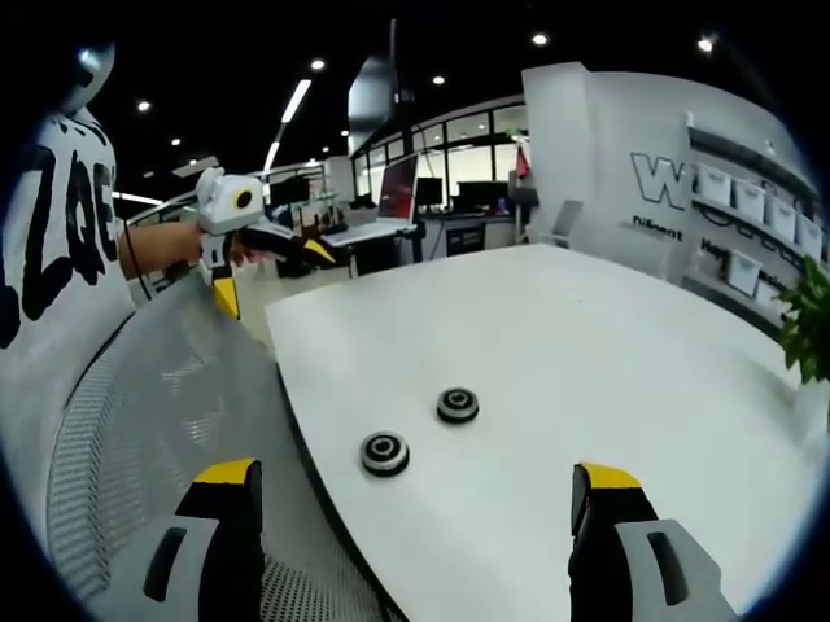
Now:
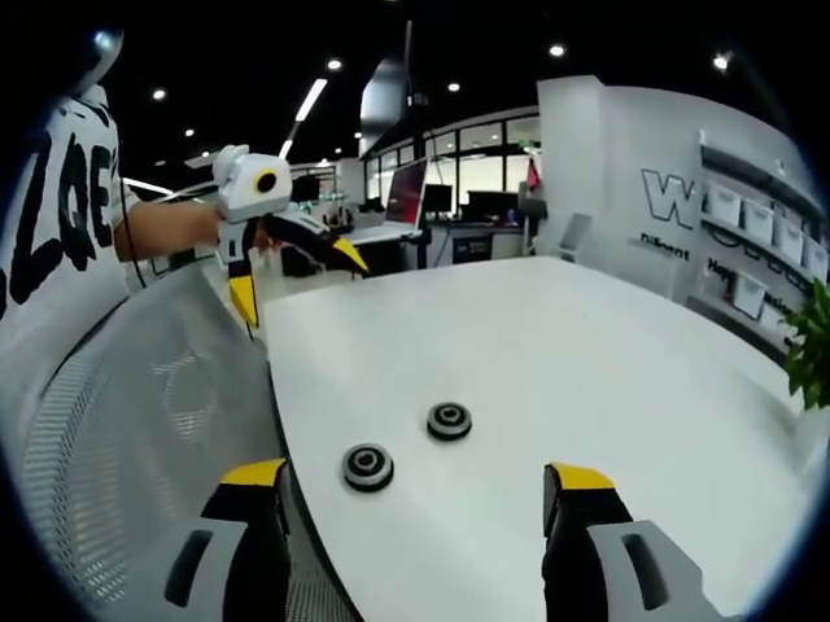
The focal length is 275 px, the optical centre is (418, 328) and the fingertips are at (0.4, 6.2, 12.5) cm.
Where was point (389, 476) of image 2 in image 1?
[405, 461]
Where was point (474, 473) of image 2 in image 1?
[484, 455]
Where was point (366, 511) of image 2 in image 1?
[385, 496]
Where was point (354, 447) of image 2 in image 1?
[371, 435]
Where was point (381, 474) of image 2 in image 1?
[398, 460]
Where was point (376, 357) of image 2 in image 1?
[381, 349]
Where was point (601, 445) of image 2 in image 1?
[604, 427]
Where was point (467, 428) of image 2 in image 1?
[475, 411]
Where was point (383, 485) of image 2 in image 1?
[399, 469]
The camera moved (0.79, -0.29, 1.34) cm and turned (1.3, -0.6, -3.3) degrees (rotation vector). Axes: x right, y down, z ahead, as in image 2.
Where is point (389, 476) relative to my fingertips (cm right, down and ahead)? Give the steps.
Same point in image 1: (405, 461)
Lens distortion: too large to triangulate
Depth by eye ≈ 20.2 cm
Right of the camera ≈ -2.4 cm
Down from the camera ≈ 12.3 cm
Offset = (right, down, depth) - fingertips = (-2.4, 12.3, 20.2) - (0.4, 6.2, 12.5) = (-2.8, 6.1, 7.7) cm
Between the fingers? no
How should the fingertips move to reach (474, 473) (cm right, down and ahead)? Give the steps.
Same point in image 1: (484, 455)
Lens distortion: too large to triangulate
Depth by eye ≈ 21.5 cm
Right of the camera ≈ 4.9 cm
Down from the camera ≈ 12.9 cm
Offset = (right, down, depth) - fingertips = (4.9, 12.9, 21.5) - (0.4, 6.2, 12.5) = (4.5, 6.7, 9.0) cm
Between the fingers? no
